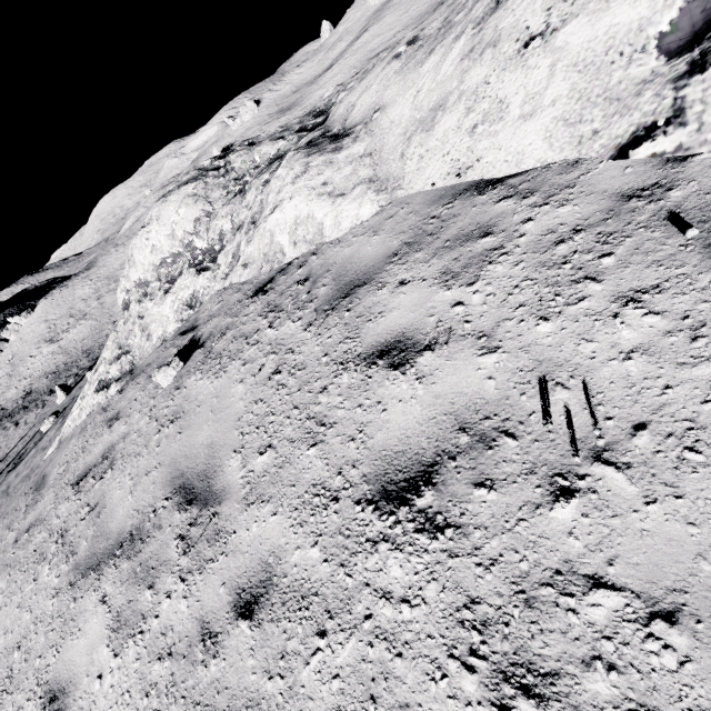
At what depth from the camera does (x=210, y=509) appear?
126 inches

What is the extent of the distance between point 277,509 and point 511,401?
1.88 meters

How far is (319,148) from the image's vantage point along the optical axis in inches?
237

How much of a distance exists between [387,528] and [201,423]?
110 inches

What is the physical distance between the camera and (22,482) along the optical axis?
28.2ft

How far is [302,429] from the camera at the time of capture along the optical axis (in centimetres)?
302

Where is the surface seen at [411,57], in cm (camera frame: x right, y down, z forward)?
(89, -471, 561)

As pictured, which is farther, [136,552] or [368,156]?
[368,156]

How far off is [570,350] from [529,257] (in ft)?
2.79

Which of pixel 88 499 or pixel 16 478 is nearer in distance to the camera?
pixel 88 499

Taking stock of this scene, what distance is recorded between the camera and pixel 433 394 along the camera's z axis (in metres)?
2.42

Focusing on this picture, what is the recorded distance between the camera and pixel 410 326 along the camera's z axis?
9.54 ft

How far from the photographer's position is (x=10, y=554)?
532cm

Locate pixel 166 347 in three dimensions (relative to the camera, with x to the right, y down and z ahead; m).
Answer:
(-3.73, -0.16, 7.00)

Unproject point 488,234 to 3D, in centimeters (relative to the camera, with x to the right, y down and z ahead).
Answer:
(109, -99, 292)

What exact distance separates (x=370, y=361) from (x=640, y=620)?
211cm

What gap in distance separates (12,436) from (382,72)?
4694 cm

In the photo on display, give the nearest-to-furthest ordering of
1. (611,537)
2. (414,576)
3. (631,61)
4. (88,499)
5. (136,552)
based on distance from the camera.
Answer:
1. (611,537)
2. (414,576)
3. (631,61)
4. (136,552)
5. (88,499)

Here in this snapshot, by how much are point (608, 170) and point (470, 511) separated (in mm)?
2566

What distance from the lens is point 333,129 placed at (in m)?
6.70

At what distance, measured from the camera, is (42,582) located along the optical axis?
4.36 metres

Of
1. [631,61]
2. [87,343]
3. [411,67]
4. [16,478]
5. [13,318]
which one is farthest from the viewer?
[13,318]

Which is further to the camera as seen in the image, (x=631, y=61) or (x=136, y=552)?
(x=136, y=552)
